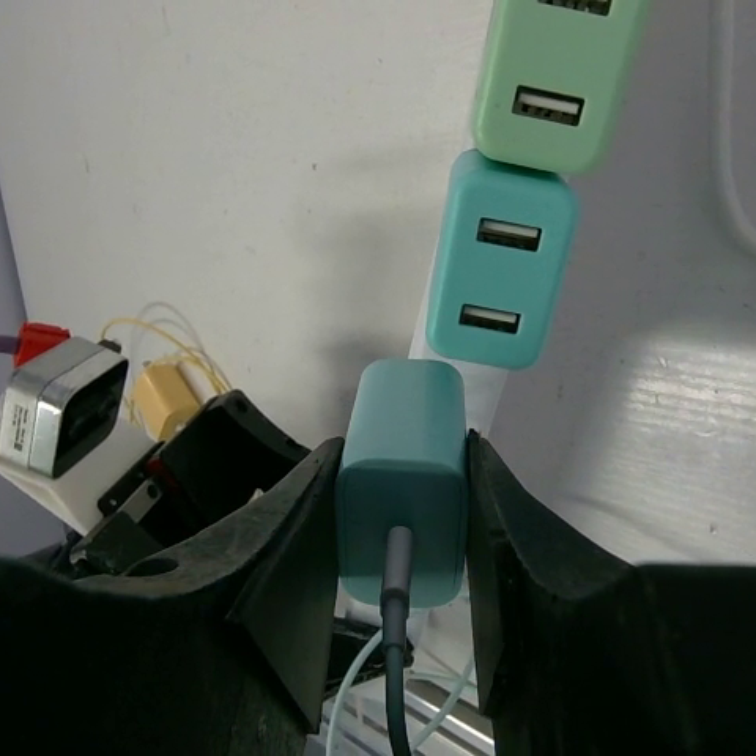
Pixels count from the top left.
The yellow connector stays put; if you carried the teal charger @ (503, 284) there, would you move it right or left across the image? left
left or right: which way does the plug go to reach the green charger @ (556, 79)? right
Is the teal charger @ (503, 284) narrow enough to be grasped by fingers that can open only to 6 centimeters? yes
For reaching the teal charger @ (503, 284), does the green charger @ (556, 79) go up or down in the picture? down
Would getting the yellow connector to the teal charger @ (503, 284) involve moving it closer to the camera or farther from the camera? closer
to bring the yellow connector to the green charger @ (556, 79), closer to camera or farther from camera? closer
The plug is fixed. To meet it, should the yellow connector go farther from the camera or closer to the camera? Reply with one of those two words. closer
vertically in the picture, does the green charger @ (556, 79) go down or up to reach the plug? down
